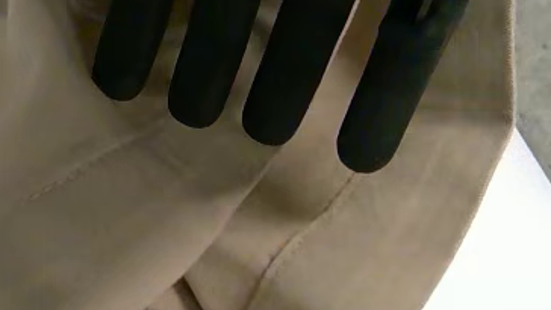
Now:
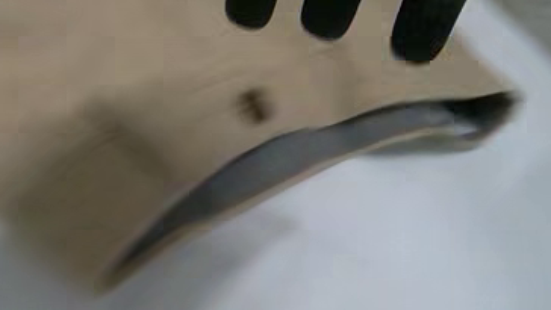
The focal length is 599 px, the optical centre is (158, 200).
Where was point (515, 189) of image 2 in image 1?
out of view
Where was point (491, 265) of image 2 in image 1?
out of view
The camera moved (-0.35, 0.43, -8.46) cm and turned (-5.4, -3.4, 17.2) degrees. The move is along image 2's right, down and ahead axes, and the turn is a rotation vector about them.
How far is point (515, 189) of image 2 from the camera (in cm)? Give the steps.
Match in image 1: out of view, so can't triangulate
Estimated depth ≈ 36.9 cm
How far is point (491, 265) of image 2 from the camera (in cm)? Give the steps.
Match in image 1: out of view, so can't triangulate
Estimated depth ≈ 31.3 cm
